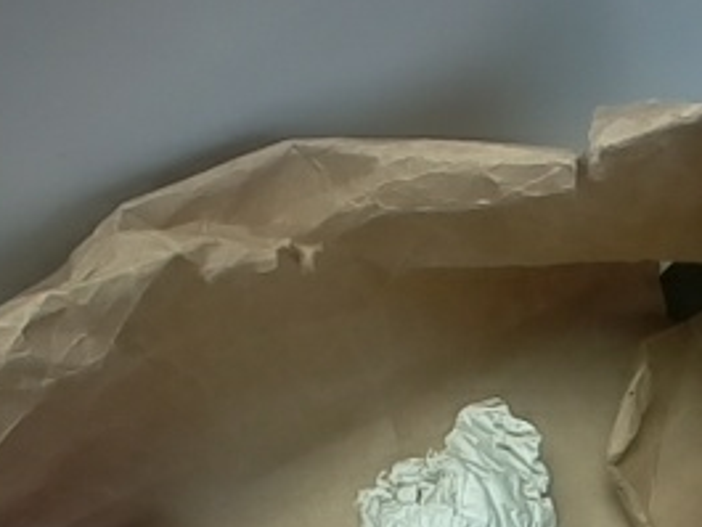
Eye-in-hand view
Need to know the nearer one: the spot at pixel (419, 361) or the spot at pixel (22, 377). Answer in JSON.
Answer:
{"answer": "spot at pixel (22, 377)"}
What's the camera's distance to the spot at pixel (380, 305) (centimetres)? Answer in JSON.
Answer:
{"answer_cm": 23.8}
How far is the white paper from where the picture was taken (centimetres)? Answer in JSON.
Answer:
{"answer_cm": 19.5}
